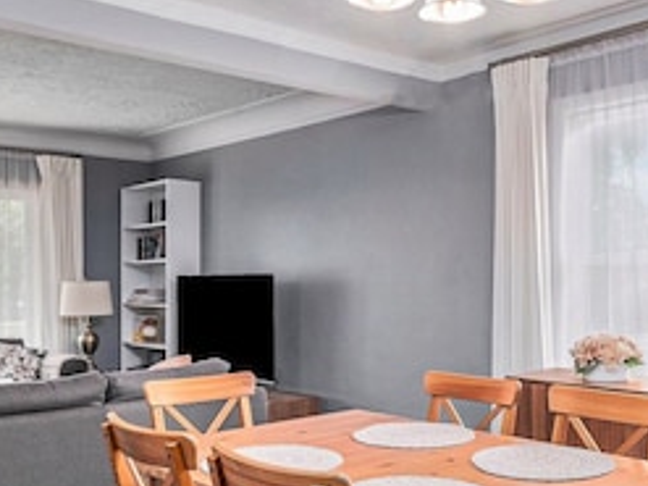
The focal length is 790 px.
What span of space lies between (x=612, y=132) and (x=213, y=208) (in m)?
3.76

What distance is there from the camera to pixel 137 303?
7.01 m

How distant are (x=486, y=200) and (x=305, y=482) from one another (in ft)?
10.4

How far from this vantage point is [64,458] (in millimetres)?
3406

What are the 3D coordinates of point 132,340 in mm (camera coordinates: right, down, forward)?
(-1659, 870, 7083)

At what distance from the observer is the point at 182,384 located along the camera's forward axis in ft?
9.02

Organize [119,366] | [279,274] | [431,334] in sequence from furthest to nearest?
[119,366]
[279,274]
[431,334]

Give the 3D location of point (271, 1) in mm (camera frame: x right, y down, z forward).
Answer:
(-223, -1085, 3683)

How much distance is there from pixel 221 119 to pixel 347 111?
1514mm

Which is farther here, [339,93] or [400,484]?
[339,93]

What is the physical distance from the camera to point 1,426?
129 inches

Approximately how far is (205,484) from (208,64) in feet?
7.74

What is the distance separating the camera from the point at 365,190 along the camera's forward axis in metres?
5.20

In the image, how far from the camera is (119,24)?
11.6 feet

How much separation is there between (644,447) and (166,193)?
15.1ft

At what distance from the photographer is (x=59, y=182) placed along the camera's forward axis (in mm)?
6972

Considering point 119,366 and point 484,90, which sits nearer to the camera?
point 484,90

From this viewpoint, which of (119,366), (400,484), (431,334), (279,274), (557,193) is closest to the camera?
(400,484)

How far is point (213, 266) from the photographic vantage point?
6.70 meters

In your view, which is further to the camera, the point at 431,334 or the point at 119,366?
the point at 119,366

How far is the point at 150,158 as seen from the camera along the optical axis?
24.6 feet

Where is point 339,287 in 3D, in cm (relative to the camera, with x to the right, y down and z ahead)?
(12, 31, 541)

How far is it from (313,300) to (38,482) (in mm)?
2616
